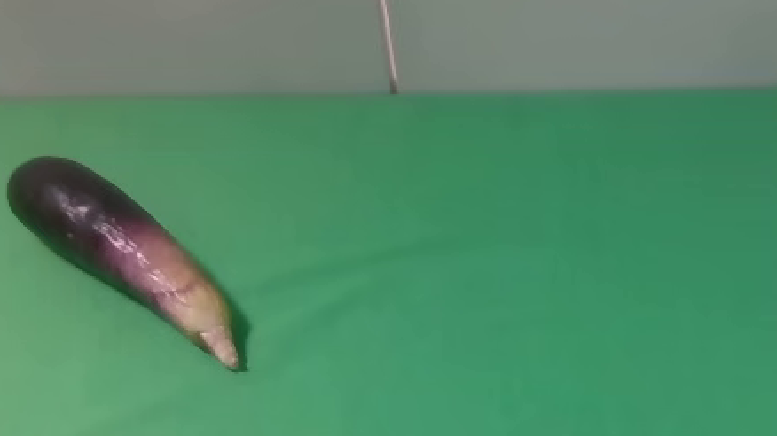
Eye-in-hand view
Question: How wide is the eggplant at (125,272), for grasping purposes?
Options: 9.7cm | 3.8cm | 15.5cm | 6.1cm
Answer: 3.8cm

